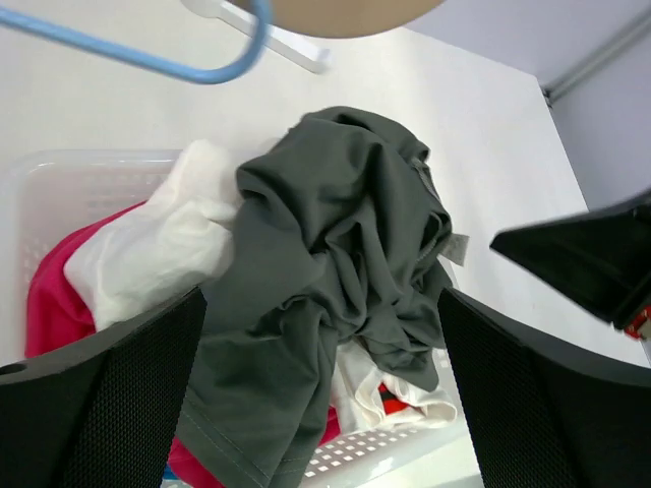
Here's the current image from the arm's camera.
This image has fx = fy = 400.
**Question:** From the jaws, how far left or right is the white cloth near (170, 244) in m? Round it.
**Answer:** 0.08 m left

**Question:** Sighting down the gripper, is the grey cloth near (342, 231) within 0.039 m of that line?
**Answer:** no

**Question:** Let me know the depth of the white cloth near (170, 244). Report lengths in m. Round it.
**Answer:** about 0.22 m

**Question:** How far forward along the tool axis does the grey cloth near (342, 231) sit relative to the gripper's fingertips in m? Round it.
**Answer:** about 0.10 m

